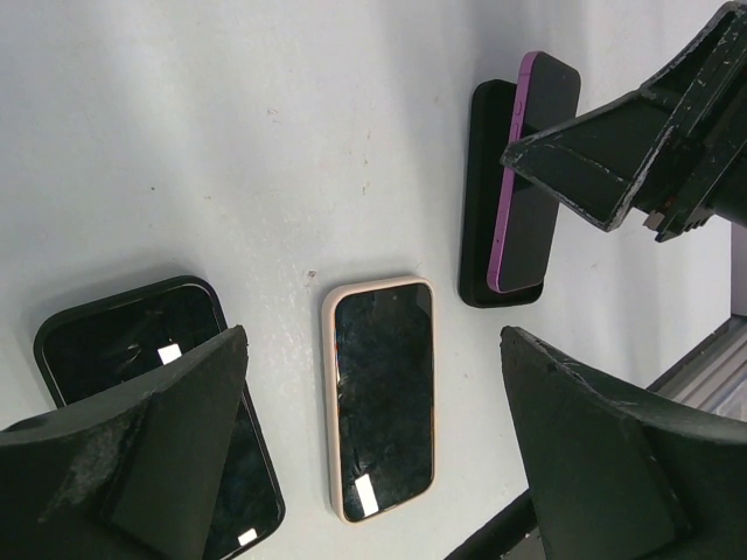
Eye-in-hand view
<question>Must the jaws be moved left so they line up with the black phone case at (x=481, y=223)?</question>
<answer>No</answer>
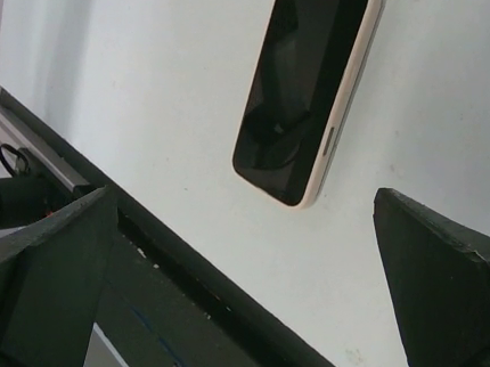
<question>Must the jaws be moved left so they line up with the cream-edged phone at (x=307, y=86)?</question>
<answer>No</answer>
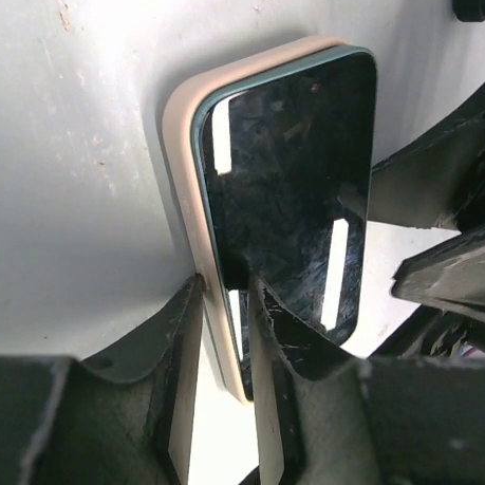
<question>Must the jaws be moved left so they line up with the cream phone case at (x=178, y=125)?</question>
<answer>Yes</answer>
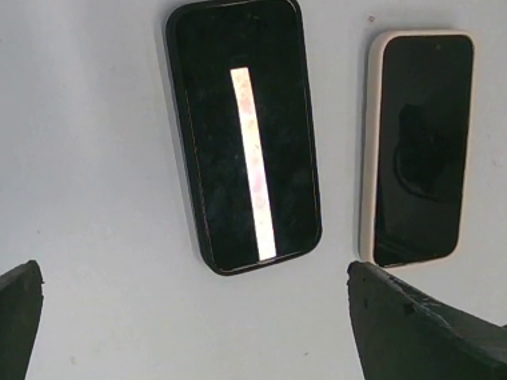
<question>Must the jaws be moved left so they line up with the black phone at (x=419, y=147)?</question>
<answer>No</answer>
